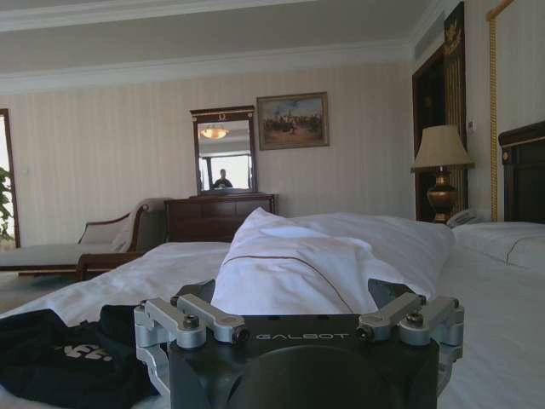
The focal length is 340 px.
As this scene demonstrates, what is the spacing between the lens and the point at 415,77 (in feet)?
11.437

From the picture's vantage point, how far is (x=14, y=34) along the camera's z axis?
305.9cm

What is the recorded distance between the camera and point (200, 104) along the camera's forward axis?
3.869m

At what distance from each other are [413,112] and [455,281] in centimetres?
296.8

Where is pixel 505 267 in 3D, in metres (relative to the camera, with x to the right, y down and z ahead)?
(0.884, 0.223, 1.268)

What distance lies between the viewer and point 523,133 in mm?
1781

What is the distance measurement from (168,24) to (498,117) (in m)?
2.769

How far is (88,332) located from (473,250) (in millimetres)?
1605

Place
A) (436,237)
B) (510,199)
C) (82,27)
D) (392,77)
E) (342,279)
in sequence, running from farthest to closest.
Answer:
(392,77), (82,27), (510,199), (436,237), (342,279)

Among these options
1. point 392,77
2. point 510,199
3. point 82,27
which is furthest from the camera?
point 392,77

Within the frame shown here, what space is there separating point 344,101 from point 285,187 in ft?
3.779

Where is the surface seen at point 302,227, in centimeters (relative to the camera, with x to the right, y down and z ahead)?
(6.8, 4.5, 78.3)

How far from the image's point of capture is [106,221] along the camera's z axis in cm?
398.9

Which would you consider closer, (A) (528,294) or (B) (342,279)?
(B) (342,279)

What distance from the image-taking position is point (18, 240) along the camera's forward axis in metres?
4.147

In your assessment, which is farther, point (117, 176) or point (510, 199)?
point (117, 176)

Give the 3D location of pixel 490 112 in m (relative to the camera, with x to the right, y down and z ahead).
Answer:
(1.421, -0.625, 2.174)

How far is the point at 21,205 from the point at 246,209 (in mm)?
2916

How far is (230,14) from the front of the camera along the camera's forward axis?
9.583 feet

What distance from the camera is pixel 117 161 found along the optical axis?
13.078 ft

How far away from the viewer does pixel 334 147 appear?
3774 mm

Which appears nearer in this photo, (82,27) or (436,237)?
(436,237)

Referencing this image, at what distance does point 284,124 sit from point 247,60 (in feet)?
2.762
